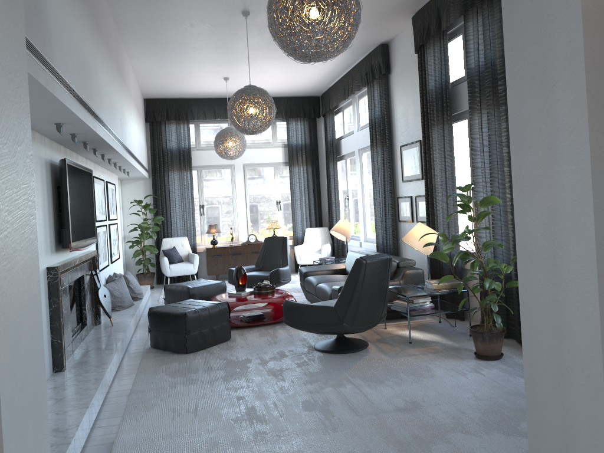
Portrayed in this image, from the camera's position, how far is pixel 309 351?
4420mm

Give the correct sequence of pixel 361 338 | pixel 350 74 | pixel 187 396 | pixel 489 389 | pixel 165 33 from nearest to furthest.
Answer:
1. pixel 489 389
2. pixel 187 396
3. pixel 361 338
4. pixel 165 33
5. pixel 350 74

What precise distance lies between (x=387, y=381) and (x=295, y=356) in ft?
3.11

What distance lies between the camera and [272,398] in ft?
11.1

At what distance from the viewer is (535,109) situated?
139cm

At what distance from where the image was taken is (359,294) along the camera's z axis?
411cm

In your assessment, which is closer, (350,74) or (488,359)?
(488,359)

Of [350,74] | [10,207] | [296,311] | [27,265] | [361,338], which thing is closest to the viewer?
[10,207]

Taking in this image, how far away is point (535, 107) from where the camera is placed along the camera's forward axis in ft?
4.55

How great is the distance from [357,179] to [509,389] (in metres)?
5.34

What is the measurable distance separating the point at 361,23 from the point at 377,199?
2.38 m

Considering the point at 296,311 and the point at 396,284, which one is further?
the point at 396,284

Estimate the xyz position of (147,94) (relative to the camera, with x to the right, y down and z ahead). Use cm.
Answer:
(-263, -190, 893)

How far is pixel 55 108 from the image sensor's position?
2.97m

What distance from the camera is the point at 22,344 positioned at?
1.07 m

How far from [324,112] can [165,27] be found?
4149 millimetres

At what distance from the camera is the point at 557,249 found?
1335mm

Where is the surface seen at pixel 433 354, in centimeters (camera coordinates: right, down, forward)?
(104, 118, 416)

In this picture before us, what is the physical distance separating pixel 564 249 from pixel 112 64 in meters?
4.83

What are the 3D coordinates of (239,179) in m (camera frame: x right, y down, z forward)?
(-1.15, -0.48, 9.69)

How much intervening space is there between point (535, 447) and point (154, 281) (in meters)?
8.56

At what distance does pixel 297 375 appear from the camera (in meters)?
3.84
